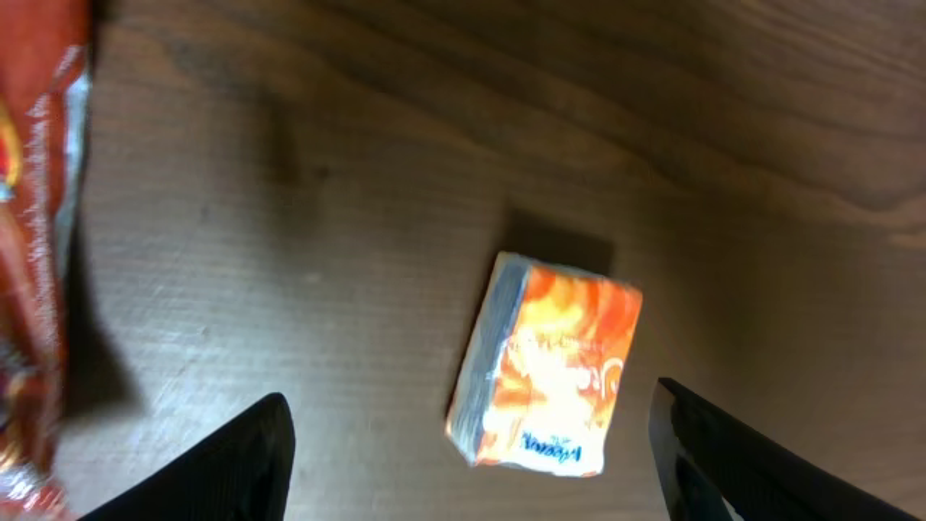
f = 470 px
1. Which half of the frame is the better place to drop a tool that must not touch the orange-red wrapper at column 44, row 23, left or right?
right
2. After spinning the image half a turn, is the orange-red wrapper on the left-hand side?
no
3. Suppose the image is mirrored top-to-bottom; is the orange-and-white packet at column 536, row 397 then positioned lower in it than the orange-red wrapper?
no
